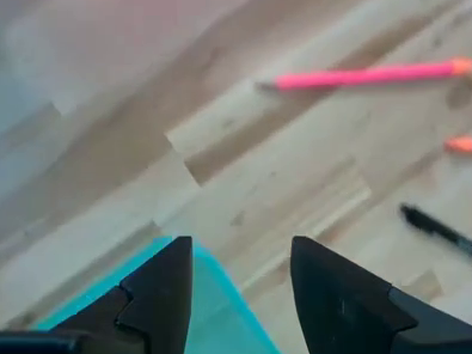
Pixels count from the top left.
### how much distance between gripper fingers and the black pen located at (418, 219)
[A] 19.0 centimeters
[B] 27.0 centimeters
[C] 13.3 centimeters
[B] 27.0 centimeters

